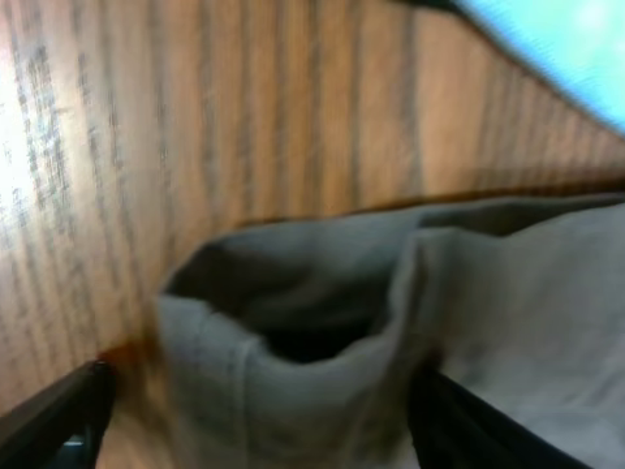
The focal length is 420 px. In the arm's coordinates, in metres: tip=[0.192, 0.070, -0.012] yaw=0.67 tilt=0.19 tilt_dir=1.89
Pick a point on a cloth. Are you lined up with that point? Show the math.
Cloth: at (520, 285)
Going straight down, the gripper lands at: (258, 385)
Error right in the picture ≈ 0.051 m
Error up in the picture ≈ 0.026 m
Picture right, in the arm's axes = (cos(yaw), sin(yaw)) = (cos(0.67), sin(0.67)) = (0.784, 0.621)
Picture up, in the arm's axes = (-sin(yaw), cos(yaw)) = (-0.621, 0.784)
Move = error right × picture right + error up × picture up = 0.051 × (0.784, 0.621) + 0.026 × (-0.621, 0.784) = (0.024, 0.052) m
Goal = tip + move = (0.192, 0.070) + (0.024, 0.052) = (0.216, 0.122) m
Distance to move = √(0.024² + 0.052²) = 0.057 m
Lined up (within 0.02 m)? 0.057 ≥ 0.02, so no
